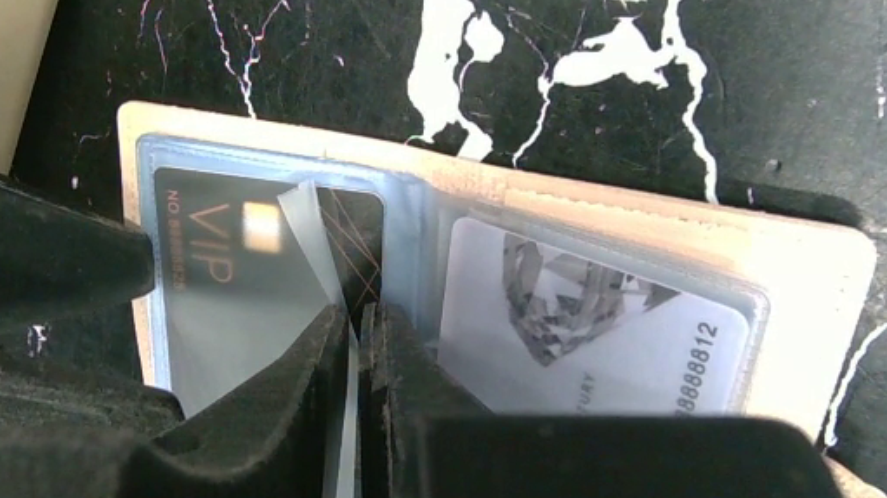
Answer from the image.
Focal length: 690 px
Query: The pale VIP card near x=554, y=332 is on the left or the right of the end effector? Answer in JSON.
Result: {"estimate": "right"}
